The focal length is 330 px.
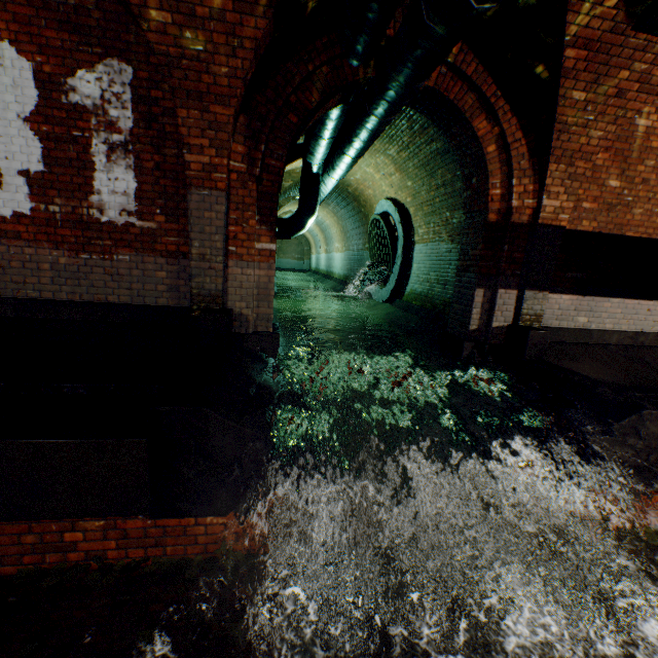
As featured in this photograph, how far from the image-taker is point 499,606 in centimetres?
366

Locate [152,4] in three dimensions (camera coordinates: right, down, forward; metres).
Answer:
(-1.79, -3.29, 3.34)

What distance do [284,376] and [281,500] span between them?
5.42ft

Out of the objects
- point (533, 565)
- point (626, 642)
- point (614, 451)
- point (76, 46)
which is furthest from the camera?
point (626, 642)

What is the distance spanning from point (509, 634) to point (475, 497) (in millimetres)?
1795

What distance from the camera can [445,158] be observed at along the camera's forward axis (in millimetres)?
6887

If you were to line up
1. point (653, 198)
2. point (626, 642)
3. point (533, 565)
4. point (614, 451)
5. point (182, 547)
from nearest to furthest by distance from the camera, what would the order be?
point (182, 547) < point (614, 451) < point (533, 565) < point (626, 642) < point (653, 198)

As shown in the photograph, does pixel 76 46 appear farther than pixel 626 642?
No

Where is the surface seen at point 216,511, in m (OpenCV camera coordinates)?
(-0.95, 1.54, 2.79)

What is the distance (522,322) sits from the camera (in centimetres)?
530

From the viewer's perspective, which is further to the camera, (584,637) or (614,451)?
(584,637)

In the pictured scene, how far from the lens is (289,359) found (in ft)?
16.6

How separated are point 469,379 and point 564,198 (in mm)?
3058

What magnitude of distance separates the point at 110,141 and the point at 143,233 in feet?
3.72

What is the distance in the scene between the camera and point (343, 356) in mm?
6078

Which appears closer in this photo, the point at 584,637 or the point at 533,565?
the point at 533,565

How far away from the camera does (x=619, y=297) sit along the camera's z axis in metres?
5.70

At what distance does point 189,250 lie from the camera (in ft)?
14.2

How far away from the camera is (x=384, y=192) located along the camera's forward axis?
10734 mm

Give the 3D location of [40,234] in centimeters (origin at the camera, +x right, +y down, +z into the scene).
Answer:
(-367, -120, 419)

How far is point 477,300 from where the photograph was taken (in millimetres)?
5363

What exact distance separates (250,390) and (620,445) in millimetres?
3801

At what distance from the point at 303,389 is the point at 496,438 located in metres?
2.19
